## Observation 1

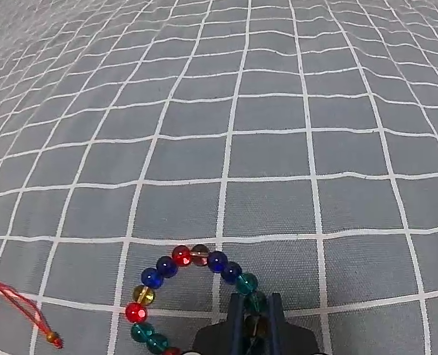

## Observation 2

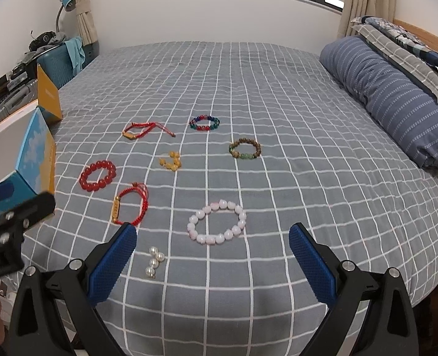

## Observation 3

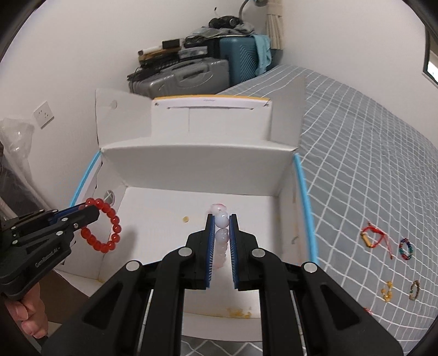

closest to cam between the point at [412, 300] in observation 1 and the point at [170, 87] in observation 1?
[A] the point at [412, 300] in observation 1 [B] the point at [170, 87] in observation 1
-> A
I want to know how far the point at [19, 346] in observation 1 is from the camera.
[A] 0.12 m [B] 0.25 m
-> A
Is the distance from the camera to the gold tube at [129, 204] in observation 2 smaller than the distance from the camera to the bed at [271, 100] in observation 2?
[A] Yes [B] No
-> A
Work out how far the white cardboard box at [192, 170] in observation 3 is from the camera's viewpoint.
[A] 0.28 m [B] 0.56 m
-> A
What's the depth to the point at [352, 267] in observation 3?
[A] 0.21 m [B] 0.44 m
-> A
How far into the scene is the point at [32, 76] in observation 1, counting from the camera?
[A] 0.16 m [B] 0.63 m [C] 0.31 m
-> C
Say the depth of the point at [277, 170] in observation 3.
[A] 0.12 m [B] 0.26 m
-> B
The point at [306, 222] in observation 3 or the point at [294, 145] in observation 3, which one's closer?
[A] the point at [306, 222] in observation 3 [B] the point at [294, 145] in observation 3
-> A
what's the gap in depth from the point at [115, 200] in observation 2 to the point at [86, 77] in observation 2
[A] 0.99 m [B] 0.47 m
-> B
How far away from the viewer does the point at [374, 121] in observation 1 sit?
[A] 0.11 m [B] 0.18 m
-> B
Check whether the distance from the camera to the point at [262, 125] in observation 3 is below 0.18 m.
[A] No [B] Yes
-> A
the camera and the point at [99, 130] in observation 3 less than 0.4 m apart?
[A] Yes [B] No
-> A
